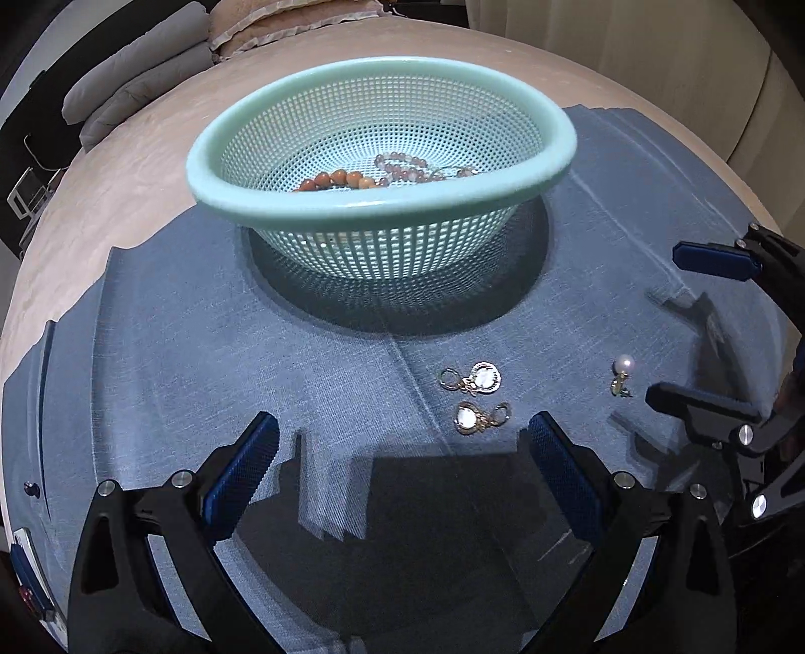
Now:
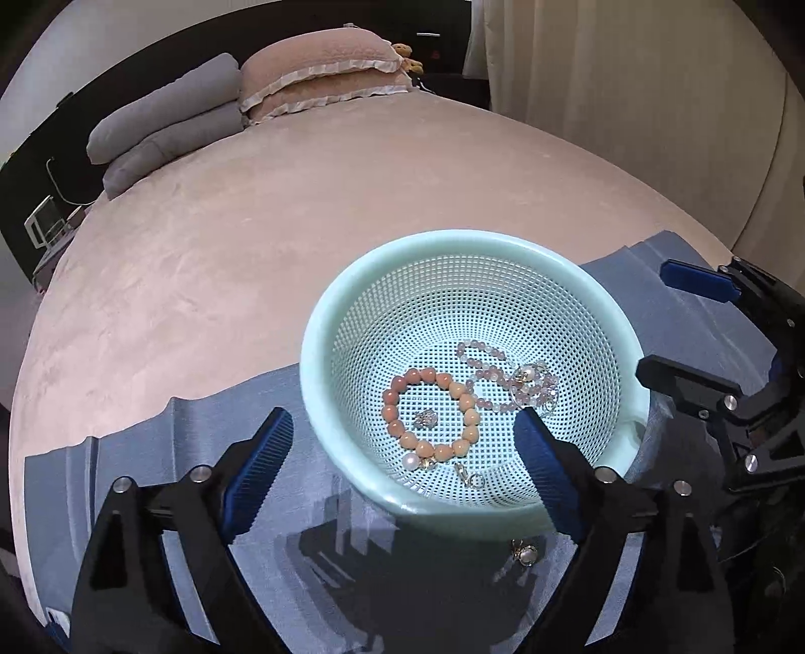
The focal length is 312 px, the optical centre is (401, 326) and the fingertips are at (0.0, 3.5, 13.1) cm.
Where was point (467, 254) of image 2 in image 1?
[382, 75]
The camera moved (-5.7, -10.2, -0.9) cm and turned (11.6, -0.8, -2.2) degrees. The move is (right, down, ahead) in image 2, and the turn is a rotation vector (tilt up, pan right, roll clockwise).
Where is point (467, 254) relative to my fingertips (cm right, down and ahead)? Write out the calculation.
Same point in image 1: (382, 75)
Lens distortion: too large to triangulate
Depth: about 23.1 cm
Right of the camera: about 5.1 cm
Down from the camera: about -5.5 cm
From the fingertips = (right, down, depth) - fingertips = (5.1, -5.5, 23.1) - (0.0, 3.5, 13.1) = (5.1, -9.0, 10.0) cm
If I closed now, would that point be between the fingertips? no
